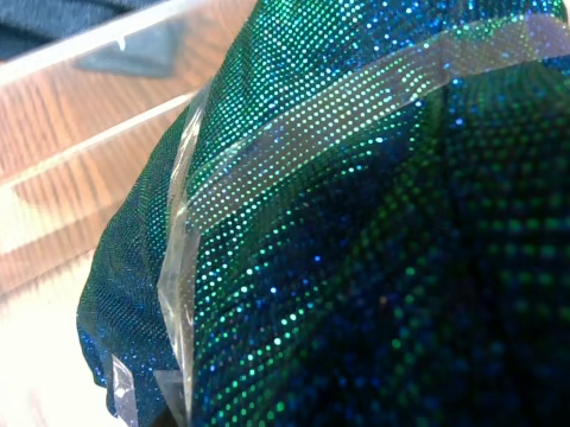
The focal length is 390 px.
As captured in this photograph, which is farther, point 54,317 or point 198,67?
point 54,317

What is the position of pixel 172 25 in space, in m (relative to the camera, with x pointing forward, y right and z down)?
(0.121, -0.036, -0.061)

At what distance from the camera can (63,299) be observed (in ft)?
0.681

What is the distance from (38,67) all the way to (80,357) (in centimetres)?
15.9

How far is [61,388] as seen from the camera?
19.4 cm

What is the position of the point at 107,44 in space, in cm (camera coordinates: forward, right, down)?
(11.2, -5.4, -5.1)

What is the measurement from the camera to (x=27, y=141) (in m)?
0.123

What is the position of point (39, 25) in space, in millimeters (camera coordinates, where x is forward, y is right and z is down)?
(225, -152, -117)

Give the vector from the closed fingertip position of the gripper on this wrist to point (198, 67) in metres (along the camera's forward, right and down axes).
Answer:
(0.050, -0.025, -0.090)

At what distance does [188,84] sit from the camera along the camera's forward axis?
0.490 ft

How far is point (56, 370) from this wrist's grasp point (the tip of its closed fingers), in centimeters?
16.1

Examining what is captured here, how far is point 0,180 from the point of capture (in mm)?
130

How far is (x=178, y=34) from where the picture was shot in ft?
0.412

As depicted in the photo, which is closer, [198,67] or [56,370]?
[198,67]

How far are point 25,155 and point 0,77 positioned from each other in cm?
3.3

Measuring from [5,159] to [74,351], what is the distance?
0.404 feet

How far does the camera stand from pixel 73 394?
195 millimetres

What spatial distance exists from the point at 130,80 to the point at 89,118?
0.020 m

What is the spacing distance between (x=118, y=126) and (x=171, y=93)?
2.4cm

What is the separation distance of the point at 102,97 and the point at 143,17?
30 mm

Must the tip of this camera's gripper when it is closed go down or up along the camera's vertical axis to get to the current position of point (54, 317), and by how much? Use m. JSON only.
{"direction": "down", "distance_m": 0.023}

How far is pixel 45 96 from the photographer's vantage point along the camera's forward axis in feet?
0.371

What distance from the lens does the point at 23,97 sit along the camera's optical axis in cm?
10.9
